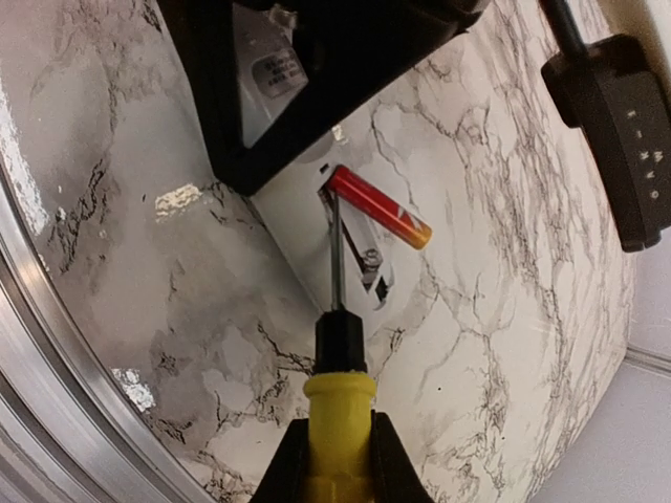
The distance from the camera to the surface at (636, 240) is 6.7 cm.
The vector from the surface at (306, 415) to the surface at (472, 442) has a length of 18.1 cm.
The surface at (306, 415) appears at a camera distance of 16.9 cm.
The surface at (472, 442) lies at roughly 26.0 cm from the camera.
Measured from the camera, the surface at (316, 17) is 4.8 cm away.
The surface at (627, 123) appears at a camera distance of 5.4 cm.
The real-world distance between the surface at (627, 123) and the surface at (316, 17) is approximately 6.5 cm.
The surface at (386, 333) lies at roughly 18.6 cm from the camera.
